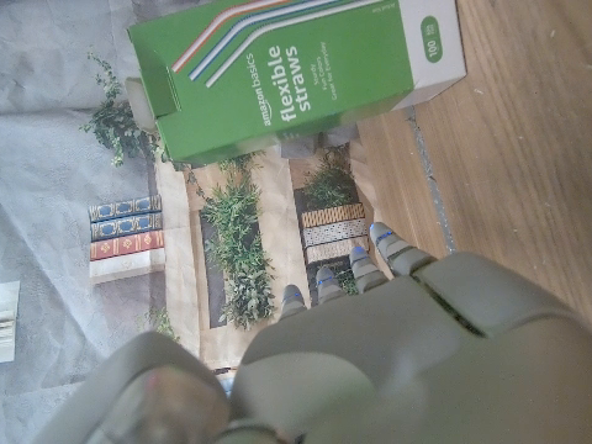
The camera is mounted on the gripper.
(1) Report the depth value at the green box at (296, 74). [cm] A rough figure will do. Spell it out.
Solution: seventeen centimetres
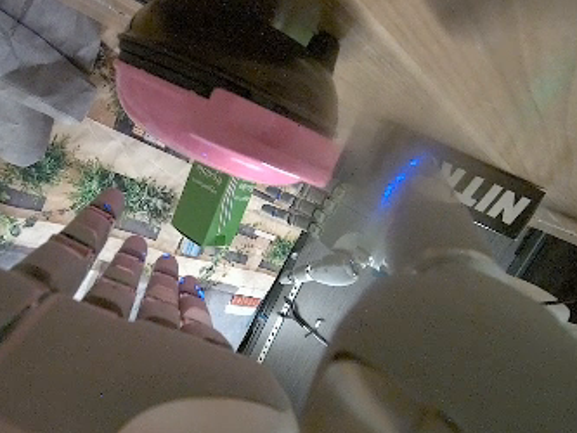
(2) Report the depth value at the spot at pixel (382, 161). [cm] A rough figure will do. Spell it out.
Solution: thirty-seven centimetres
